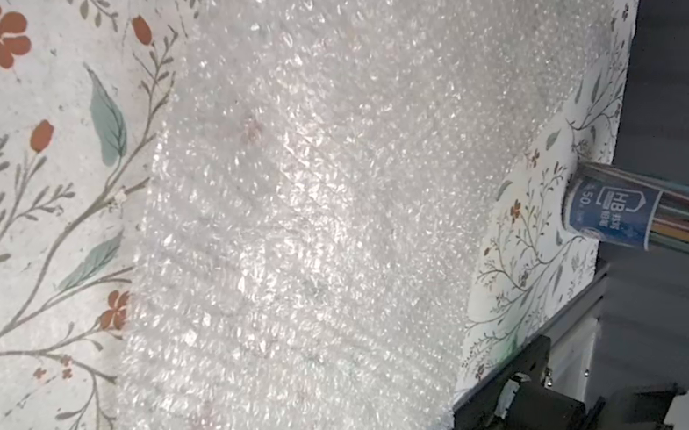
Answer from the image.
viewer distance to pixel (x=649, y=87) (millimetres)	729
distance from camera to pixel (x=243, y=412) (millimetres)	276
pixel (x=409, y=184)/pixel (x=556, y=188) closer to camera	pixel (x=409, y=184)
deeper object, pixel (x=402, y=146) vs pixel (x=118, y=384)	pixel (x=402, y=146)
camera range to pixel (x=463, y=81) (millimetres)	386
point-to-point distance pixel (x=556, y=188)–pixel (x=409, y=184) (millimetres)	261
